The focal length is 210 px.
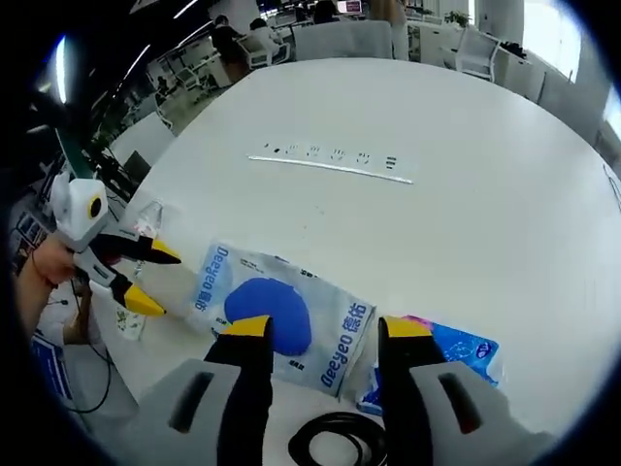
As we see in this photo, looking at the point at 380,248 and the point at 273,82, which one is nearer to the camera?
the point at 380,248

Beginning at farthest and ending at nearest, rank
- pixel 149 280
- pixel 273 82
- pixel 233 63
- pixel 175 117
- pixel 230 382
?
pixel 175 117 > pixel 233 63 > pixel 273 82 > pixel 149 280 > pixel 230 382

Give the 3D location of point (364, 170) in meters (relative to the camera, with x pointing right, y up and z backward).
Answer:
(0.061, 0.081, -0.285)

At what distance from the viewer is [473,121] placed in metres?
0.304

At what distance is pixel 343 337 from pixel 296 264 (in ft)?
0.334

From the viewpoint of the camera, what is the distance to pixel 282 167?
0.323m

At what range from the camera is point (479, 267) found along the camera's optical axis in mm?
186

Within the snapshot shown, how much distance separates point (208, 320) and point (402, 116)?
468mm

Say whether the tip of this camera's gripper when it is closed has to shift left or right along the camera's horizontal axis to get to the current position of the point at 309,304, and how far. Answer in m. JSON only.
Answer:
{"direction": "left", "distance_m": 0.024}

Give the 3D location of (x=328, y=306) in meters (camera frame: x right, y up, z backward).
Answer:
(0.007, -0.080, -0.194)

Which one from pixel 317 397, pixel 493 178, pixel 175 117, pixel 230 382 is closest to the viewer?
pixel 230 382

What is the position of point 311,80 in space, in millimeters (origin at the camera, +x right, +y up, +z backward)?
(-30, 442, -506)

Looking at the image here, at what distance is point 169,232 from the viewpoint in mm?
316

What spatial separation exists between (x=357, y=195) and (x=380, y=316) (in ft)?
0.504

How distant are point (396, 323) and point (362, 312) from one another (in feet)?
0.281

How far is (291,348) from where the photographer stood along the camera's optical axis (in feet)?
0.596

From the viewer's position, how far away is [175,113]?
3170 millimetres

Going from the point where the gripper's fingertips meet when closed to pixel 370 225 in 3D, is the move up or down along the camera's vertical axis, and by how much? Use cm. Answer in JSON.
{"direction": "up", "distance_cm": 5.6}

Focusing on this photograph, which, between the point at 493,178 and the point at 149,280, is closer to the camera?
the point at 493,178

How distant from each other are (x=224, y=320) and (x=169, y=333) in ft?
0.422

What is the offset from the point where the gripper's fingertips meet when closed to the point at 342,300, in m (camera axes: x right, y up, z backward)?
(0.009, -0.018, -0.065)

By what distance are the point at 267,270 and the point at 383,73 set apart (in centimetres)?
61.0

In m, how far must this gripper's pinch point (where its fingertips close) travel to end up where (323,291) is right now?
0.077

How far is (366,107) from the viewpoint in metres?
0.371

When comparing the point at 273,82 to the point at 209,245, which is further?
the point at 273,82

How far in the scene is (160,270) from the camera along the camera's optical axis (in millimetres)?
277

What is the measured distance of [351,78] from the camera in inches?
18.43
